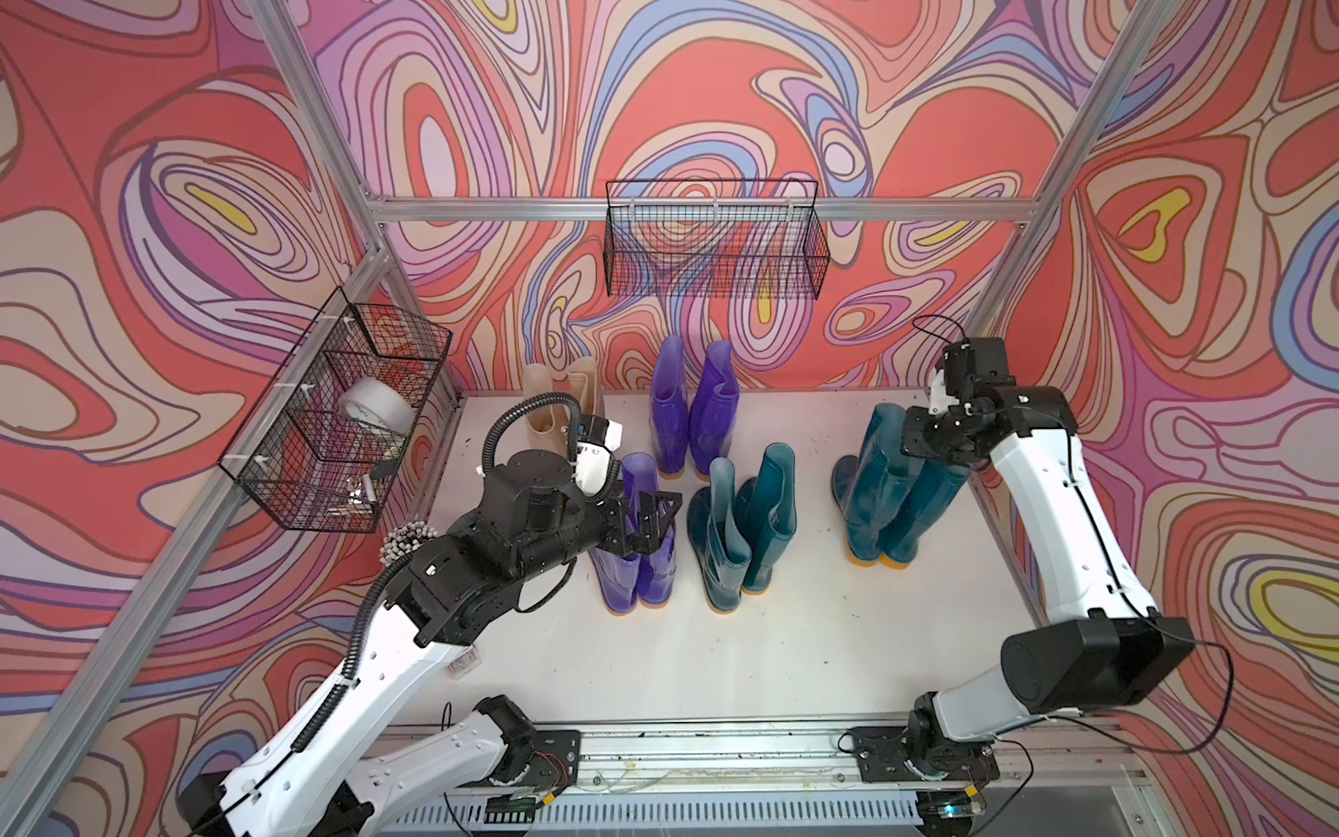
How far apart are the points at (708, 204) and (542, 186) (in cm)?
29.7
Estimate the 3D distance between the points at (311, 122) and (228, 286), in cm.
32.3
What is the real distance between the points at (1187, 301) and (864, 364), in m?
0.60
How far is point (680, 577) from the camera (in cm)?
93.5
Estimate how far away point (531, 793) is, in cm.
71.2
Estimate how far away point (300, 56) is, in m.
0.73
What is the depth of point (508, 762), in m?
0.65
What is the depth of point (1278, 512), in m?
0.56
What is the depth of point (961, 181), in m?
0.90
